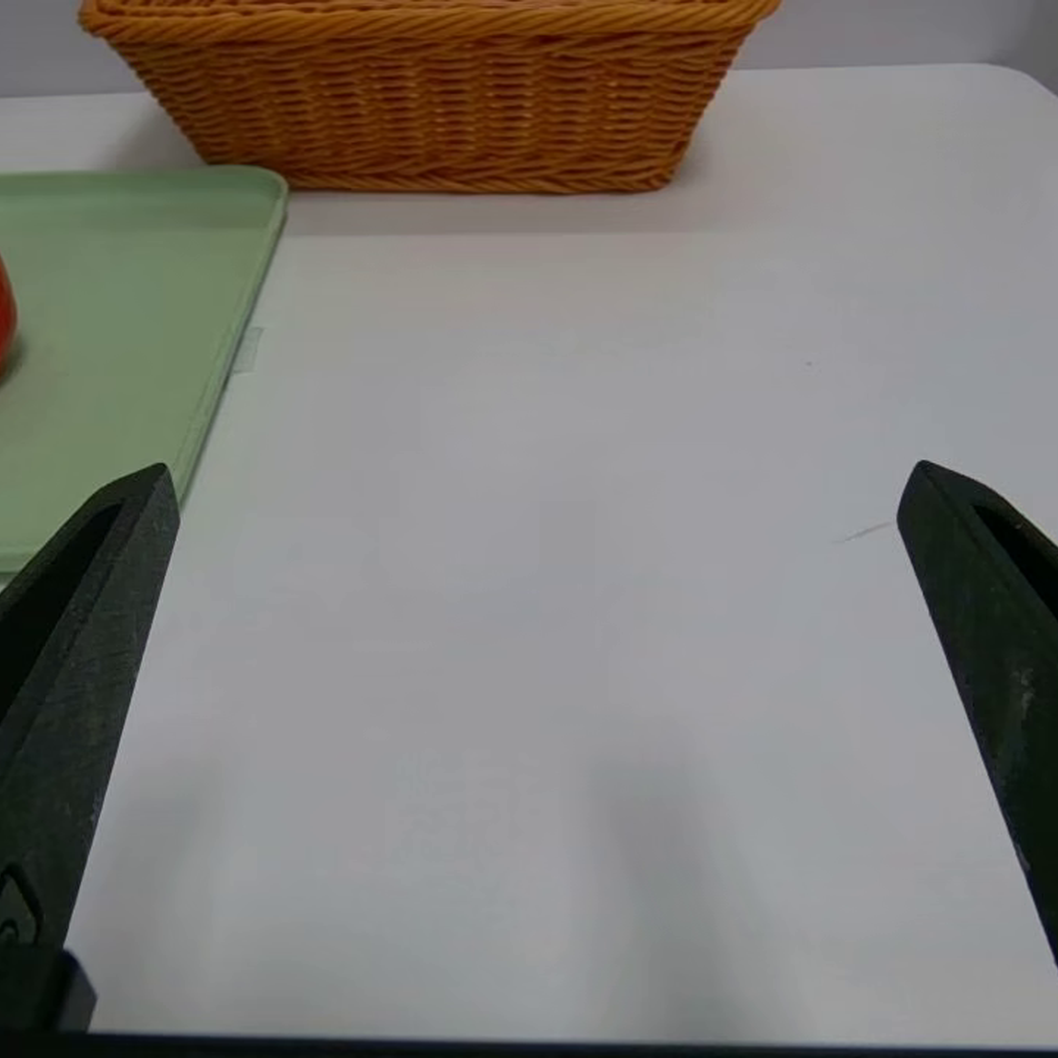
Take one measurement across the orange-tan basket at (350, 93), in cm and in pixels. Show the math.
Physical size ~ 24.1 cm
Opposite edges: (155, 96), (711, 96)
Size in the image = 711 - 155 = 556 px
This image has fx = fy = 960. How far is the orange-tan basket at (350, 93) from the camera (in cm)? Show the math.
Depth = focal length * physical size / size in the image = 960 * 24.1 / 556 = 41.6 cm
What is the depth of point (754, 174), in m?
0.447
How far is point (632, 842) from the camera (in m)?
0.200
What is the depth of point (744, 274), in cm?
37.8
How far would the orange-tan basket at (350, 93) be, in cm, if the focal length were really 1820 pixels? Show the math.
Depth = focal length * physical size / size in the image = 1820 * 24.1 / 556 = 78.9 cm
